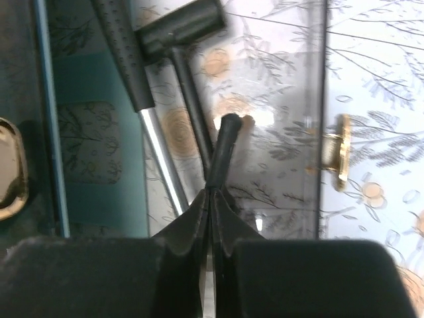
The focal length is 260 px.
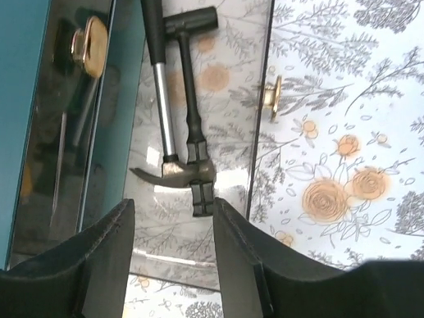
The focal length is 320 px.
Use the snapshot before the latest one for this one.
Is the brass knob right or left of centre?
left
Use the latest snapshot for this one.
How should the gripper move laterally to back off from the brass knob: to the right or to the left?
right
